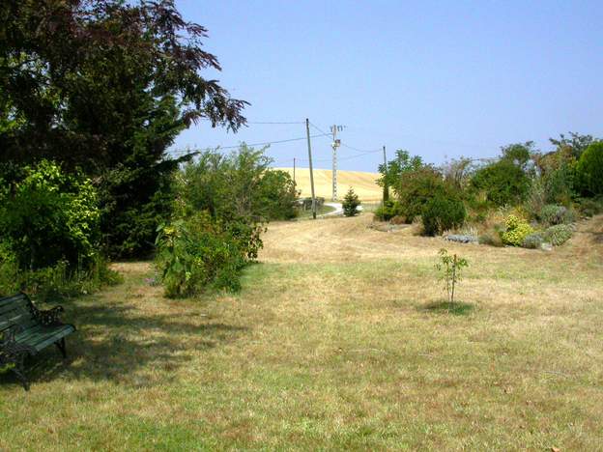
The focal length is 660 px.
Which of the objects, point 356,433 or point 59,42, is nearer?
point 356,433

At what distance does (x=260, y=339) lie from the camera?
27.3ft

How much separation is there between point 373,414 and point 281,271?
29.7 feet

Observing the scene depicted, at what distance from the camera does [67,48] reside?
625cm

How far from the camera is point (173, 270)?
10945mm

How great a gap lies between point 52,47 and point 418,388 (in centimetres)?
470

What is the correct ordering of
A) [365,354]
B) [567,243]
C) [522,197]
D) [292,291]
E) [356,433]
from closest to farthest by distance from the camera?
[356,433], [365,354], [292,291], [567,243], [522,197]

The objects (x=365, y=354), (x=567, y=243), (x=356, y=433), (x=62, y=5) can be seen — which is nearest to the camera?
(x=356, y=433)

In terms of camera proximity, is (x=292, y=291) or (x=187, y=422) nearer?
(x=187, y=422)

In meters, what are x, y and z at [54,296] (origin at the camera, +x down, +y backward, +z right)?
(1.16, -10.96, -4.07)

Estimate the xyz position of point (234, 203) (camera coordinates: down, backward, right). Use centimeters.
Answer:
(-92, -2691, -272)

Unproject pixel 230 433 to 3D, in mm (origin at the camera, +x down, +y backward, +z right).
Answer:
(1530, -4902, -524)

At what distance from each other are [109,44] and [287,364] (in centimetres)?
365

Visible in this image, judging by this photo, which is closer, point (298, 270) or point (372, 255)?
point (298, 270)

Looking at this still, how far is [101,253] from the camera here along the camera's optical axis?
13.7 metres

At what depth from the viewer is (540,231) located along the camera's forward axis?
59.9 feet

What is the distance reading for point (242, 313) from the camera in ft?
33.3

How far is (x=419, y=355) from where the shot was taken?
24.4ft

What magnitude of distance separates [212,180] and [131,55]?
18.4 meters

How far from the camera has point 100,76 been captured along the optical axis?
7.09m

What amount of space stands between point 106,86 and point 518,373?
5289 mm

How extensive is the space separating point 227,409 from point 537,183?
17.4 meters

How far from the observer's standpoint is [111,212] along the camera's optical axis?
50.8 ft
